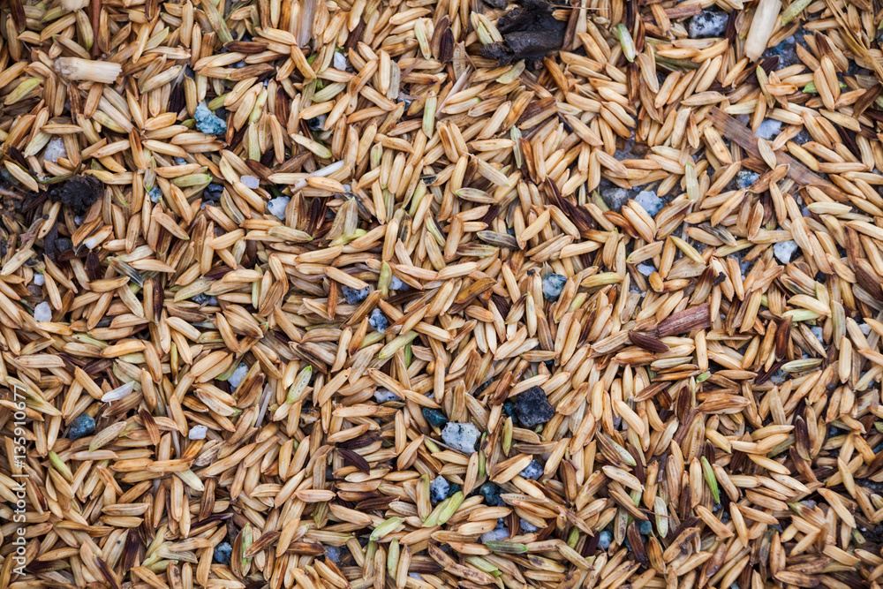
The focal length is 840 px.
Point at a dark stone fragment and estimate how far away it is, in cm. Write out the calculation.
Position in the image: (78, 192)
Endpoints: (49, 197), (103, 188)
Size in pixels = sqrt((103 - 49)**2 + (197 - 188)**2) = 55 px
True size ~ 1.2 cm
Distance from the camera = focal length * true size / size in pixels = 840 * 1.2 / 55 = 18.3 cm
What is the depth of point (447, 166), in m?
0.191
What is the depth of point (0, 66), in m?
0.186
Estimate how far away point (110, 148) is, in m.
0.185
